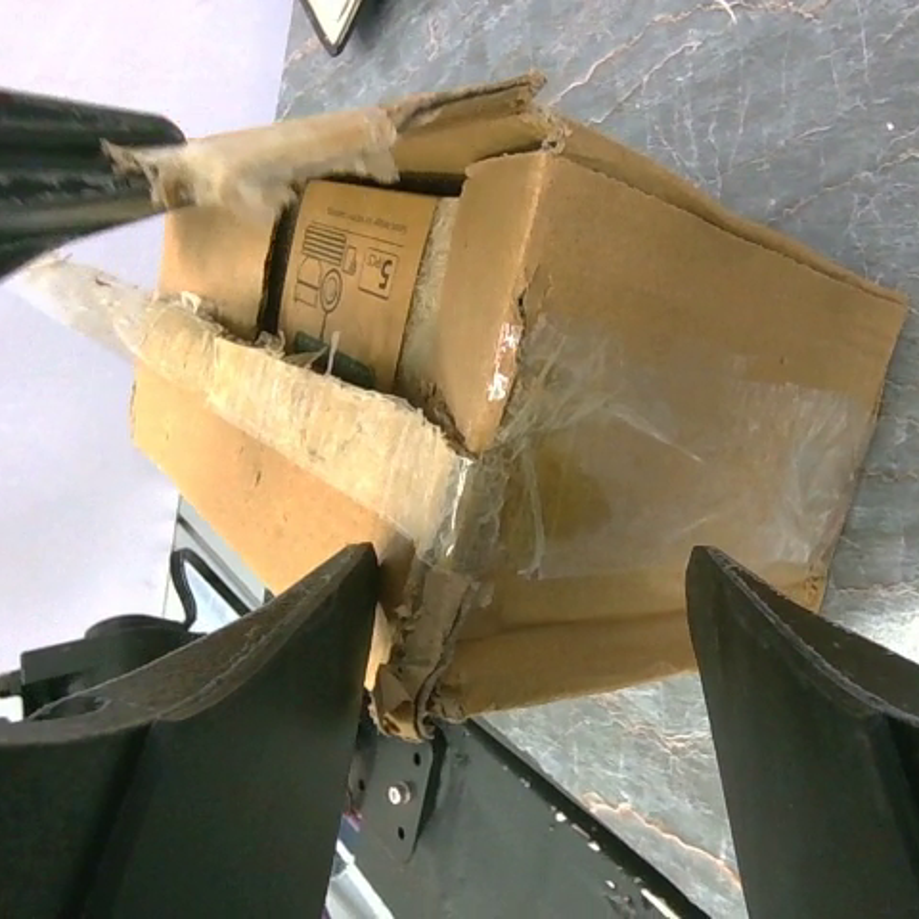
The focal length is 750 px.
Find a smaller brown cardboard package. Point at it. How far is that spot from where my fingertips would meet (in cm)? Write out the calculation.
Where the fingertips would meet: pixel (534, 566), depth ≈ 14.9 cm
Smaller brown cardboard package: pixel (634, 378), depth ≈ 14.2 cm
Forward = object depth − fingertip depth = 14.2 − 14.9 = -0.7 cm
Right of the fingertips ≈ 1.9 cm
Down from the fingertips ≈ -3.7 cm
Distance = √(forward² + right² + down²) = √((-0.7)² + 1.9² + (-3.7)²) = 4.2 cm
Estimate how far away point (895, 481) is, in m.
0.209
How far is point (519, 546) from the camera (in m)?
0.136
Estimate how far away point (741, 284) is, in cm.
15.6
